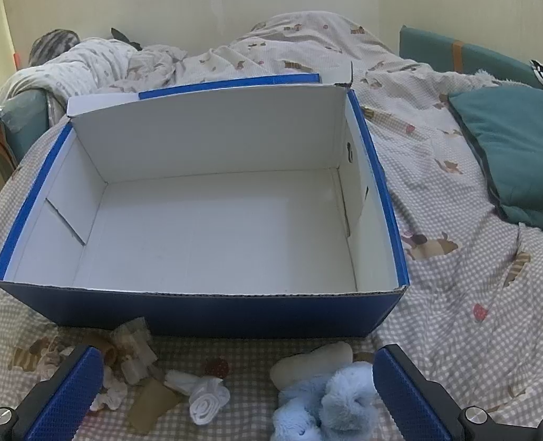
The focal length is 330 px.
camera range to the spot at (398,314): 11 inches
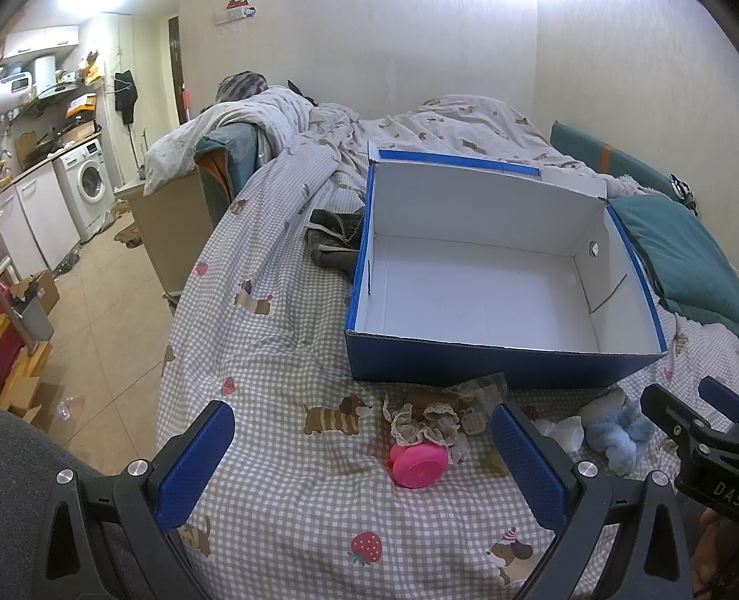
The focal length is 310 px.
camera range to the spot at (342,568): 6 inches
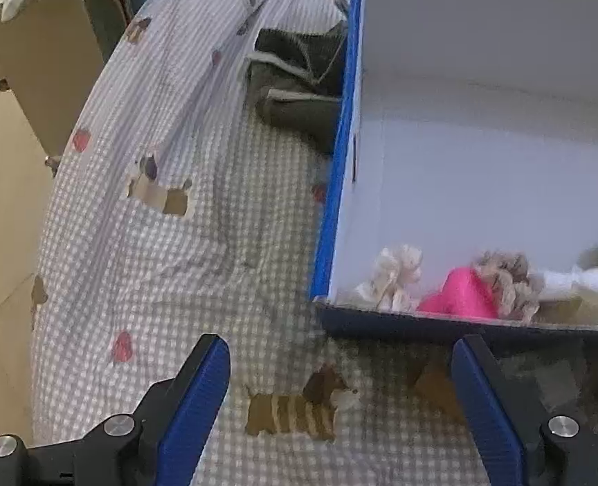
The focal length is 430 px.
camera range to the spot at (430,288): 11 inches
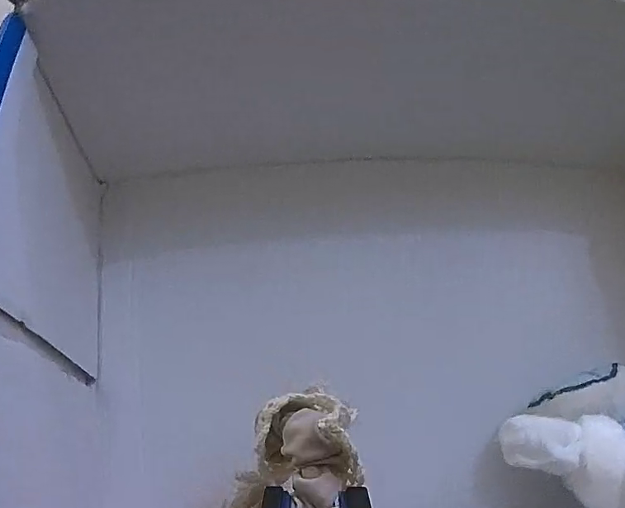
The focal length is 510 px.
camera range to the spot at (615,301): 9 inches
